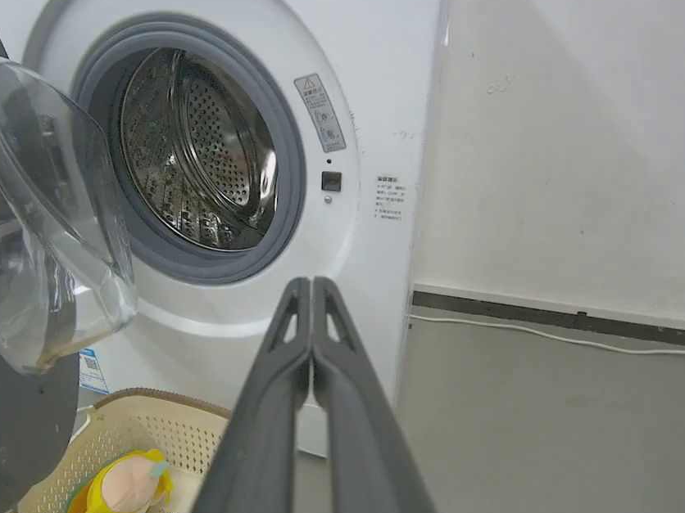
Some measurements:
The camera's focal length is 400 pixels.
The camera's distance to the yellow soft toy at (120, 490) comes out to 45.1 cm.
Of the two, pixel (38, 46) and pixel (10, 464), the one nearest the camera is pixel (10, 464).
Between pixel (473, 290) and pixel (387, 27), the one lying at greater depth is pixel (473, 290).
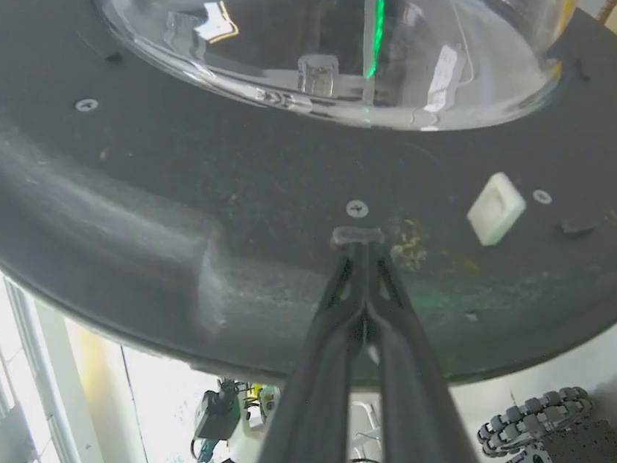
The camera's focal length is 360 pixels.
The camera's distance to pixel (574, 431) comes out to 55.5 cm.
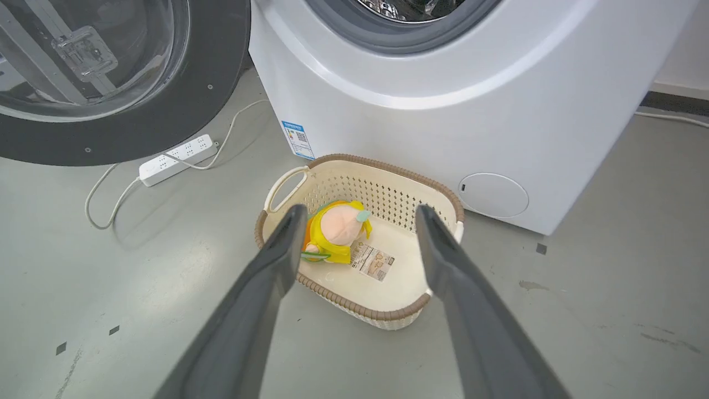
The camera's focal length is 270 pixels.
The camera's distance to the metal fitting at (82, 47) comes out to 33.1 cm.
